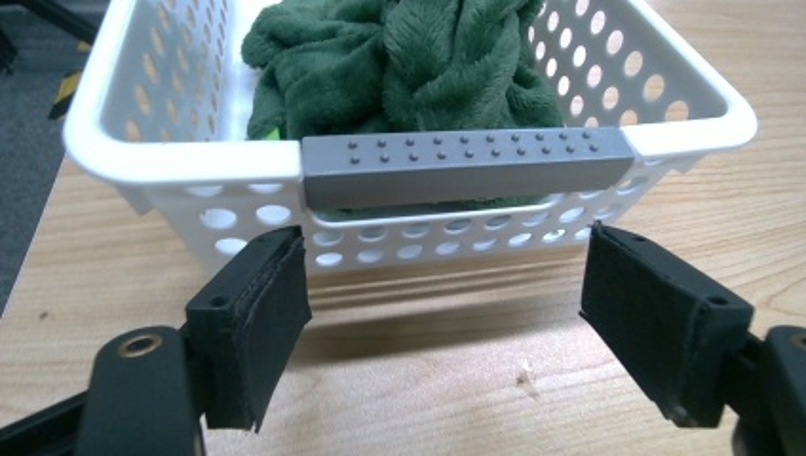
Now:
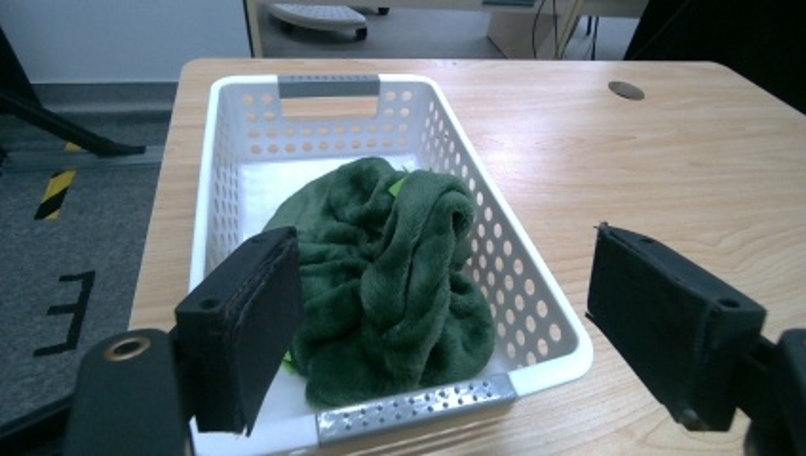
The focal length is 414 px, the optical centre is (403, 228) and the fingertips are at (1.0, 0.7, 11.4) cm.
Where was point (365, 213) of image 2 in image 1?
out of view
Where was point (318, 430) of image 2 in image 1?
[304, 160]
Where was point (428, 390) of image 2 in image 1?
[492, 132]
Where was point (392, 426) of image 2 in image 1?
[430, 169]
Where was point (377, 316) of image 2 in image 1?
[408, 61]
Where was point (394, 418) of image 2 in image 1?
[433, 159]
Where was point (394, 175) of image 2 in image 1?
out of view
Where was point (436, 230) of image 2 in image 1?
out of view
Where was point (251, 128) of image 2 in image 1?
out of view
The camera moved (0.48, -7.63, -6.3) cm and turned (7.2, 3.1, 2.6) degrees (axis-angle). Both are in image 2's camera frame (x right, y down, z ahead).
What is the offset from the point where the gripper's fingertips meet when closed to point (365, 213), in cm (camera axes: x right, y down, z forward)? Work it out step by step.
In image 1: out of view, so can't triangulate
Depth by eye ≈ 23.7 cm
Right of the camera = (x - centre x) * depth / focal length = (365 - 403) * 23.7 / 414 = -2.2 cm
Down from the camera = (y - centre y) * depth / focal length = (213 - 228) * 23.7 / 414 = -0.9 cm
Offset = (right, down, depth) - fingertips = (-2.2, -0.9, 23.7) - (1.0, 0.7, 11.4) = (-3.2, -1.6, 12.3) cm
Is that point where the fingertips would close? no
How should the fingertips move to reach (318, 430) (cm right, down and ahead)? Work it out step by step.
In image 1: (304, 160)
Lens distortion: small
Without the rotation = (304, 160) rotated by (-7.2, -3.1, -2.6) degrees = (279, 217)
Parallax in y = 217 - 430 = -213 px
Pixels from centre = 217 - 228 = -11 px
Depth = (focal length * move down - pixels from centre * move ahead) / parallax = (414 * (-7.63) - (-11) * (-6.3)) / (-213) = (-3158.82 - 69.3) / (-213) = -3228.12 / (-213) = 15.2 cm
Right of the camera = (x - centre x) * depth / focal length = (318 - 403) * 15.2 / 414 = -3.1 cm
Down from the camera = (y - centre y) * depth / focal length = (430 - 228) * 15.2 / 414 = 7.4 cm
Offset = (right, down, depth) - fingertips = (-3.1, 7.4, 15.2) - (1.0, 0.7, 11.4) = (-4.1, 6.7, 3.8) cm
Is that point where the fingertips would close? no
